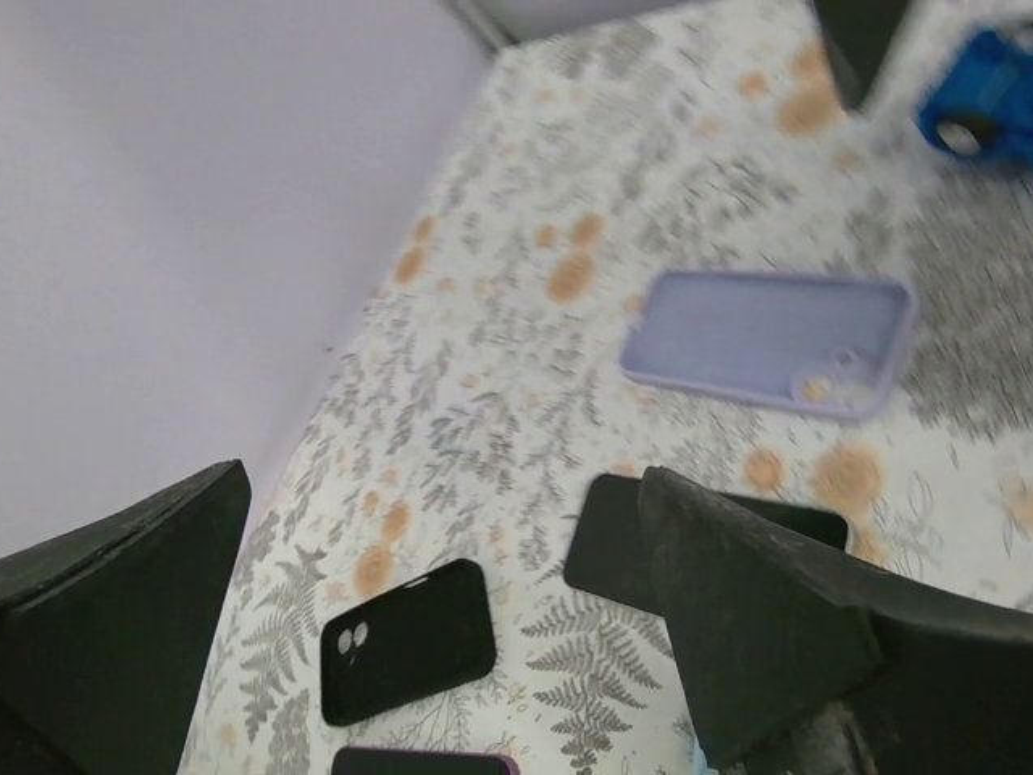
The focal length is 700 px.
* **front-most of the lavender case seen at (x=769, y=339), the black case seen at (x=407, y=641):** lavender case
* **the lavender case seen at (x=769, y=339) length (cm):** 15.3
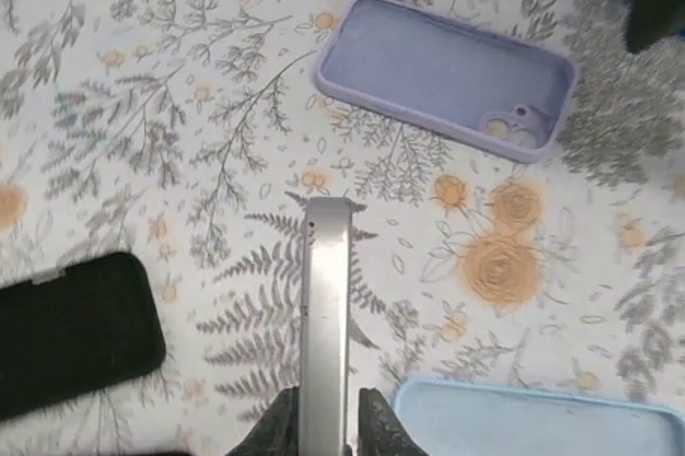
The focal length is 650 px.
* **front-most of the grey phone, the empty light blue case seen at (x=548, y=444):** grey phone
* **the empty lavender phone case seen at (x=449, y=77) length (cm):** 15.5
